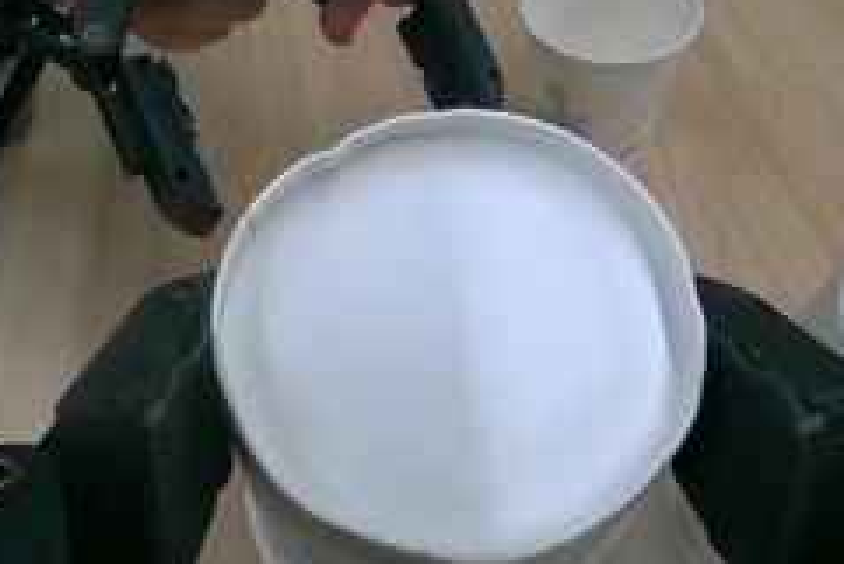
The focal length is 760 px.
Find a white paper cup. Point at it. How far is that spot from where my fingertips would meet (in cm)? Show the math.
Where the fingertips would meet: pixel (440, 331), depth: about 11.2 cm
White paper cup: pixel (460, 331), depth: about 8.3 cm
Ahead = object depth - fingertip depth = 8.3 - 11.2 = -2.9 cm
Right of the fingertips: about 0.0 cm
Down from the fingertips: about -0.2 cm
Straight-line distance = sqrt(ahead^2 + right^2 + down^2) = sqrt((-2.9)^2 + 0.0^2 + (-0.2)^2) = 2.9 cm
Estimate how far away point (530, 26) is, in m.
0.307
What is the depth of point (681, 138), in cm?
37.1
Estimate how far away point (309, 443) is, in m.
0.079
